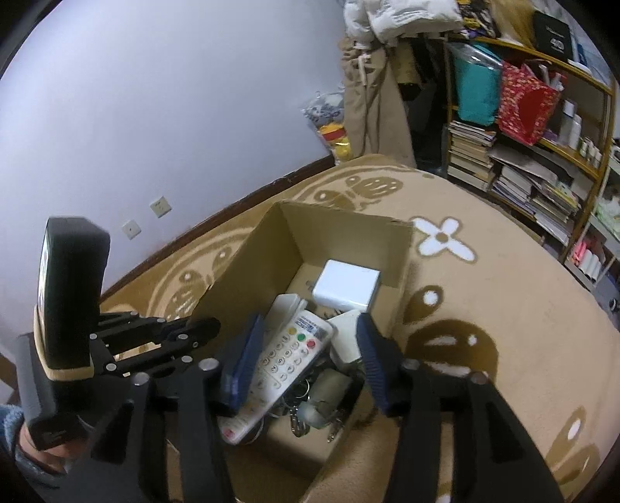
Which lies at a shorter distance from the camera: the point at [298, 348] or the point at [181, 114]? the point at [298, 348]
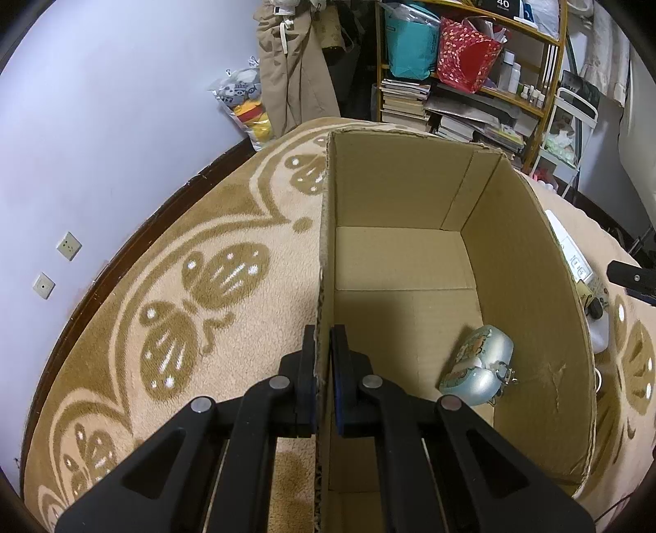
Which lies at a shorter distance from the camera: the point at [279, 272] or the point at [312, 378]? the point at [312, 378]
